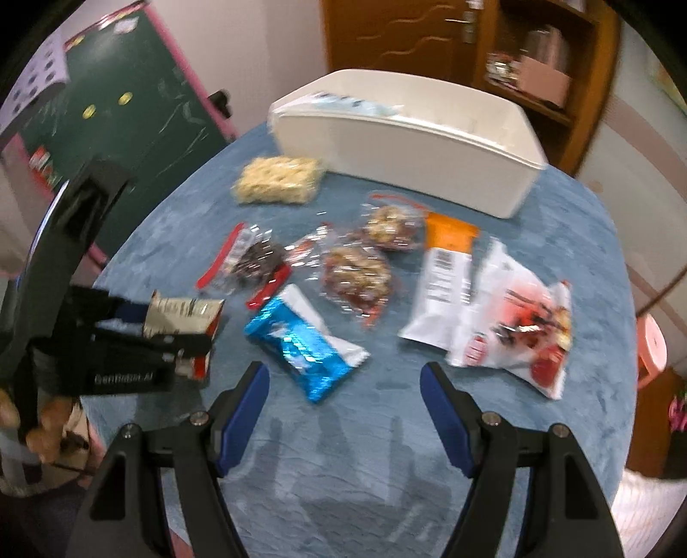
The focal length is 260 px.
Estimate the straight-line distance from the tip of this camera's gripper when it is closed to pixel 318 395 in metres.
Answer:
0.045

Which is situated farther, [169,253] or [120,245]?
[120,245]

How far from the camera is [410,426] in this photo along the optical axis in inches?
6.16

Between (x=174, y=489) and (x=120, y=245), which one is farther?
(x=120, y=245)

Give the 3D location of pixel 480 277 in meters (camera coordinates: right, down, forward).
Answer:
(0.093, -0.013, 0.162)

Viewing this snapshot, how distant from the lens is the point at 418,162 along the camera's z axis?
0.768 ft

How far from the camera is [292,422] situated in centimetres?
16.2

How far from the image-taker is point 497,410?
15.3 cm

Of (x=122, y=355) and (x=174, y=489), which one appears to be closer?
(x=122, y=355)

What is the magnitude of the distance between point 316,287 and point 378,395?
0.099 metres

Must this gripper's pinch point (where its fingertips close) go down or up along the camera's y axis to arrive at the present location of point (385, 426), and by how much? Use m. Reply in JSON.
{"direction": "down", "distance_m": 0.050}

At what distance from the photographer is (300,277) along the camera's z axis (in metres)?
0.221

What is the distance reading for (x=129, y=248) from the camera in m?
0.264

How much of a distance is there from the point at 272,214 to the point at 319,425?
0.690ft

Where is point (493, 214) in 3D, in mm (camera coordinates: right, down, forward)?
(164, -90, 246)

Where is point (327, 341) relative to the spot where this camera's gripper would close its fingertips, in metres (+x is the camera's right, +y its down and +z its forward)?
(-0.012, -0.006, 0.044)

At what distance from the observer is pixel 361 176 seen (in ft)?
0.926

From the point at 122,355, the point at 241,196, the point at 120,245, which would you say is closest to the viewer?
the point at 122,355

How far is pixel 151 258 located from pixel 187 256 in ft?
0.206

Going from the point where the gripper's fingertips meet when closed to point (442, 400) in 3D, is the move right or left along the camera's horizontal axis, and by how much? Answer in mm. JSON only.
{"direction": "right", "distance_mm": 36}

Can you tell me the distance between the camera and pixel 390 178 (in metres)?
0.270

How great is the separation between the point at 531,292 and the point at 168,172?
2.490ft

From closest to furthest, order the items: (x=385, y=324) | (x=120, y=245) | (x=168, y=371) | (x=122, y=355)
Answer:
(x=122, y=355) < (x=168, y=371) < (x=385, y=324) < (x=120, y=245)

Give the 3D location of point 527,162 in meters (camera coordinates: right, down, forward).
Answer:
(0.166, -0.121, 0.172)

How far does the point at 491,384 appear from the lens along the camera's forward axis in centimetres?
16.4

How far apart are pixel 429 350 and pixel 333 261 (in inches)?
3.86

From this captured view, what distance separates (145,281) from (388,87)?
1.546ft
